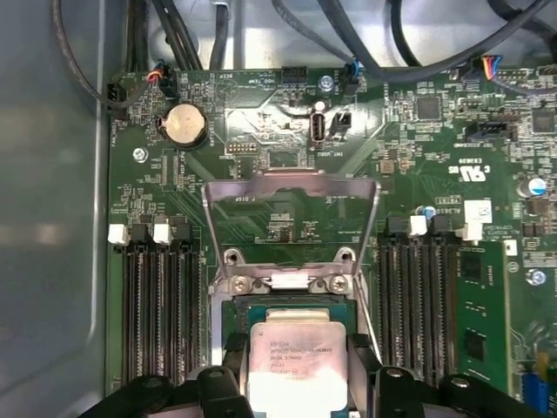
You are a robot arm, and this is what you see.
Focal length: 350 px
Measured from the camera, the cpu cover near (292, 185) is 17 cm away.
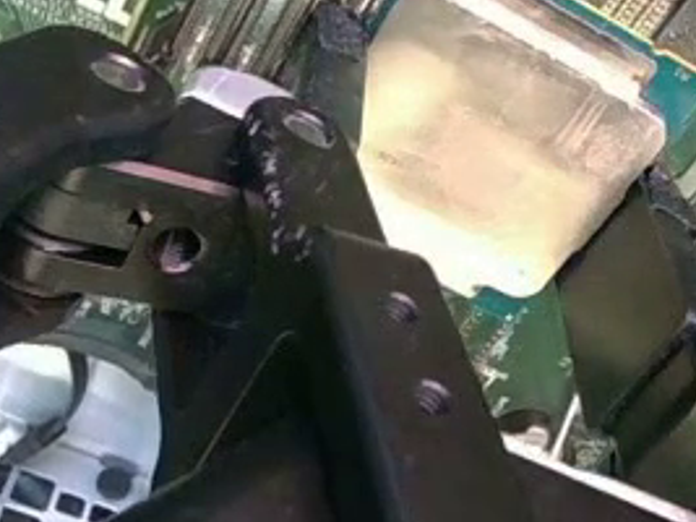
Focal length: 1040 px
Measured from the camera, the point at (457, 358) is 8 cm away.
